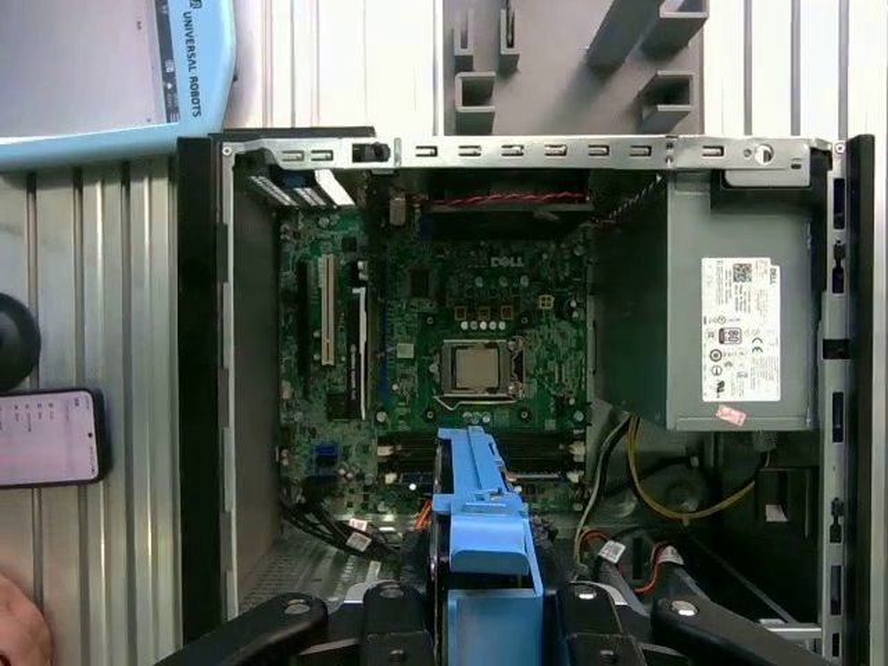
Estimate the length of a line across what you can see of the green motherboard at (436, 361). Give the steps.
Actual size ≈ 24.3 cm
Endpoints: (280, 361), (586, 361)
Size in pixels = 586 - 280 = 306 px
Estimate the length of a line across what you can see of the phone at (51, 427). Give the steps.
Actual size ≈ 7.7 cm
Endpoints: (50, 390), (54, 484)
Size in pixels = sqrt((54 - 50)^2 + (484 - 390)^2) = 94 px
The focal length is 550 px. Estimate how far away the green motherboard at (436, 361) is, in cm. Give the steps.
Depth = focal length * actual size / size in pixels = 550 * 24.3 / 306 = 43.7 cm
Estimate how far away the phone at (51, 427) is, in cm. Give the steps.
Depth = focal length * actual size / size in pixels = 550 * 7.7 / 94 = 45.1 cm
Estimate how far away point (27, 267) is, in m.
0.46
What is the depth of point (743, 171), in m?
0.28
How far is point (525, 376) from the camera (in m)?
0.44
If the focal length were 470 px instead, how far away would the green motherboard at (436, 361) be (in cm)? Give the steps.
Depth = focal length * actual size / size in pixels = 470 * 24.3 / 306 = 37.3 cm
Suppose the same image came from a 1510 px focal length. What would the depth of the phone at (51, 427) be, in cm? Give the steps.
Depth = focal length * actual size / size in pixels = 1510 * 7.7 / 94 = 123.7 cm
